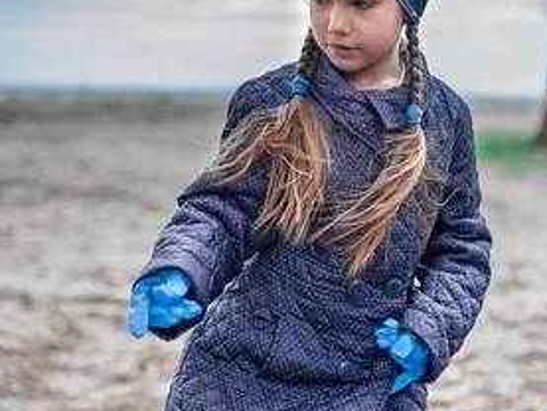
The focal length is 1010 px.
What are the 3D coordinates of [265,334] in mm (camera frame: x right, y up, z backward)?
(-16, -268, -2090)

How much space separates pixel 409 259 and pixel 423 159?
0.73ft

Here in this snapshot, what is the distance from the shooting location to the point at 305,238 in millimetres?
2108

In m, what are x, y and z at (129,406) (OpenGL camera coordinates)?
(-0.57, -0.80, -4.10)

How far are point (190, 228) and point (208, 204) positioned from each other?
0.27ft

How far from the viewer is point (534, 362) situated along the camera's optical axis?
182 inches

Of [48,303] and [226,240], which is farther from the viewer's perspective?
[48,303]

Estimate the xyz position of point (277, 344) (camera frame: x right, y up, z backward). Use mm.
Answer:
(8, -286, -2071)

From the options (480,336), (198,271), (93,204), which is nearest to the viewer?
(198,271)

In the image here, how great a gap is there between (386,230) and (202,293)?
1.31ft

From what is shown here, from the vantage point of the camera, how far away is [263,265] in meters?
2.16

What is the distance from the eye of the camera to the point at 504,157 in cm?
1276

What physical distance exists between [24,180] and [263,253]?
8.68m

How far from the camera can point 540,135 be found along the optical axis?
13.3 metres

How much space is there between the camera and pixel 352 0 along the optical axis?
83.5 inches

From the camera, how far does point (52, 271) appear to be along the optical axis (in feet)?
20.7

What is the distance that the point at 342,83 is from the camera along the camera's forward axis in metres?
2.16

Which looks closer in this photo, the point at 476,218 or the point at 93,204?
the point at 476,218

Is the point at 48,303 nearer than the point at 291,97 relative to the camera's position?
No

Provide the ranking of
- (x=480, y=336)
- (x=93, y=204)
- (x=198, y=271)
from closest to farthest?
(x=198, y=271) → (x=480, y=336) → (x=93, y=204)

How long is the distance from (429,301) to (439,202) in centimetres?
22

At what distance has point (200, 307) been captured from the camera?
1.93m

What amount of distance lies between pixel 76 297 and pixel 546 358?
8.53ft
